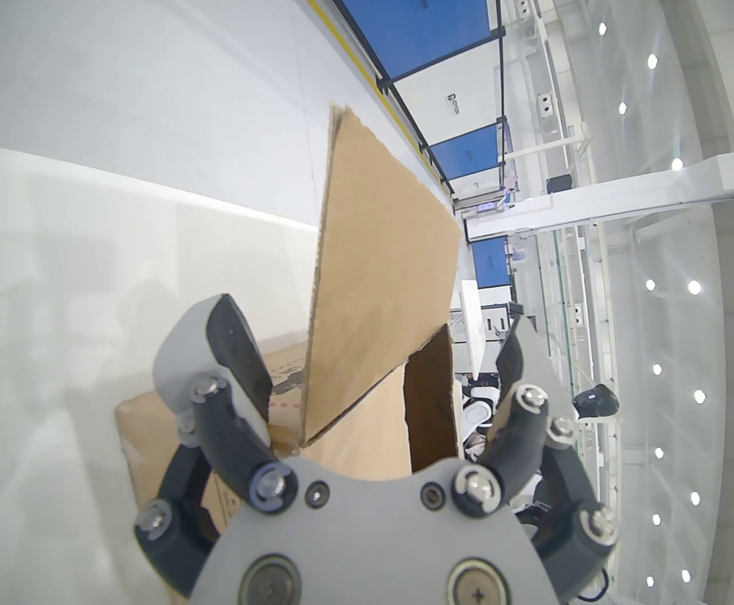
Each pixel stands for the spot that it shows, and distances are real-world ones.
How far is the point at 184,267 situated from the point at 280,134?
1.33 m

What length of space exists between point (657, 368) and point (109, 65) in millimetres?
7519

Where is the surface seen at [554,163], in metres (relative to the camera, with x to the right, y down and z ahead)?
(3.466, -2.694, 5.156)

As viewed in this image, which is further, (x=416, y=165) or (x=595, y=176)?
(x=595, y=176)

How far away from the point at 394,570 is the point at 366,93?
282.4 centimetres

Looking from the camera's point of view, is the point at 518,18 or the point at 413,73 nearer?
the point at 413,73

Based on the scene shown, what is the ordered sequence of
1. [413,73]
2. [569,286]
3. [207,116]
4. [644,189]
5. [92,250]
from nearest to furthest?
[92,250] < [207,116] < [413,73] < [644,189] < [569,286]

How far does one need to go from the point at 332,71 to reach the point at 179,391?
230.9 centimetres

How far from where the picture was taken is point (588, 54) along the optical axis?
175.83 inches

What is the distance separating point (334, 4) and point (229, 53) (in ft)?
4.64

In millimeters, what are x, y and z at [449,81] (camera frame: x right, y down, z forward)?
(698, -2078, 2491)

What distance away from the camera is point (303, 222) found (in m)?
1.38

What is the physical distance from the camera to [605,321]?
538.3 cm

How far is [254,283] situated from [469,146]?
13.635 ft

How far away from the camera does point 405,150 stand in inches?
119.62

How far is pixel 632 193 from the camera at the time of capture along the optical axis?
411.7 cm

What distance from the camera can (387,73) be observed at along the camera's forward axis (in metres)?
2.36

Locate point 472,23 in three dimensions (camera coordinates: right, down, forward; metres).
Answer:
(0.725, -2.085, 1.902)

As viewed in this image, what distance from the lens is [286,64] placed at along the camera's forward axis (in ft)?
4.39

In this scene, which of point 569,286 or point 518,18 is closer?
point 518,18

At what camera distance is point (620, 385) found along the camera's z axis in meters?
5.23

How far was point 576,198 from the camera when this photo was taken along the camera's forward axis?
4676 mm

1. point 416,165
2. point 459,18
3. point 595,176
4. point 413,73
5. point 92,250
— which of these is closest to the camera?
point 92,250
